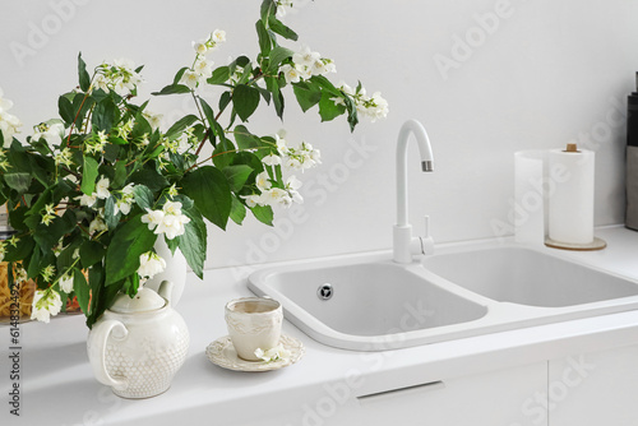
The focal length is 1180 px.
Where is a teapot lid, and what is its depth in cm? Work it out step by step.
Pixel: (138, 302)
Edge pixels: (109, 309), (165, 299)
Apparent span = sqrt((165 - 109)**2 + (309 - 299)**2) = 57 px
Real span ~ 8.7 cm
Depth = focal length * real span / apparent span = 1180 * 8.7 / 57 = 180.1 cm
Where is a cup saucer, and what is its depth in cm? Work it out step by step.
Pixel: (237, 364)
Edge pixels: (207, 356), (303, 355)
Apparent span = sqrt((303 - 207)**2 + (356 - 355)**2) = 96 px
Real span ~ 15.6 cm
Depth = focal length * real span / apparent span = 1180 * 15.6 / 96 = 191.8 cm
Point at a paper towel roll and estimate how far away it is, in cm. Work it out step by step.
Pixel: (571, 197)
Edge pixels: (571, 152), (572, 242)
Apparent span = sqrt((572 - 571)**2 + (242 - 152)**2) = 90 px
Real span ~ 20.0 cm
Depth = focal length * real span / apparent span = 1180 * 20.0 / 90 = 262.2 cm
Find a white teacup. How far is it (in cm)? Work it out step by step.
Pixel: (254, 325)
Edge pixels: (248, 360), (258, 297)
Apparent span = sqrt((258 - 248)**2 + (360 - 297)**2) = 64 px
Real span ~ 10.1 cm
Depth = focal length * real span / apparent span = 1180 * 10.1 / 64 = 186.2 cm
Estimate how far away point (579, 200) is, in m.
2.60
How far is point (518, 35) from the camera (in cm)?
265.9
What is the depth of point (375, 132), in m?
2.55
